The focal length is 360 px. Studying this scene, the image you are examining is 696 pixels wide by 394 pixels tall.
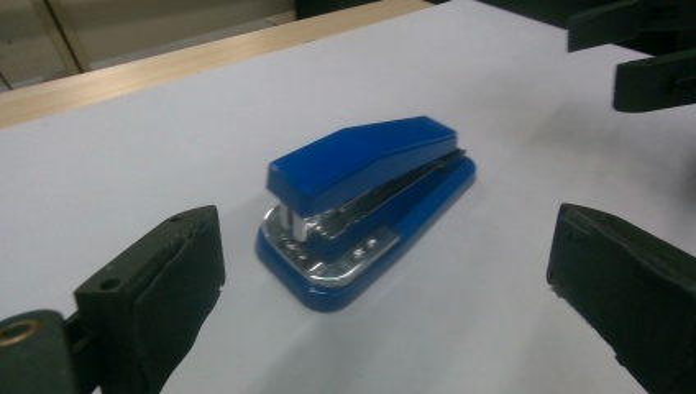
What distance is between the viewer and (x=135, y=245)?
7.1 centimetres

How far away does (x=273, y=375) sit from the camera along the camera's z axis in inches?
5.29

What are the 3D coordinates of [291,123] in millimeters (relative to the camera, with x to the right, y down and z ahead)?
(-40, -52, 252)

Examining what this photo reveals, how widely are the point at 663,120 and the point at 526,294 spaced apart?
0.24 metres

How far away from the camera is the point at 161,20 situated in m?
1.27

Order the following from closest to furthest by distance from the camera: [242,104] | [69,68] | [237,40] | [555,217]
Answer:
[555,217] → [242,104] → [237,40] → [69,68]

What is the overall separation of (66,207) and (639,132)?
1.277 feet

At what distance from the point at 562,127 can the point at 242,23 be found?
1536 millimetres

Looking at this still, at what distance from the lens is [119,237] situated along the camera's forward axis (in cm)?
17.4

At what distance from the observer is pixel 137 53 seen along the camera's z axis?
126.0 cm

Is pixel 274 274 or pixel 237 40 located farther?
pixel 237 40

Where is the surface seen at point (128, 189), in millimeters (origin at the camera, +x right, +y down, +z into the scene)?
(-122, -4, 197)

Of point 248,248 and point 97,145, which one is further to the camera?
point 97,145

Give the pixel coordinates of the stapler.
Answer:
[366, 199]

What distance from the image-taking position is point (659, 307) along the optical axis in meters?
0.06

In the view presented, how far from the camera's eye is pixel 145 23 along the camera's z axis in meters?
1.24

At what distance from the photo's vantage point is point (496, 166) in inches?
9.17

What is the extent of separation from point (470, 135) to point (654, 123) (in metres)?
0.16
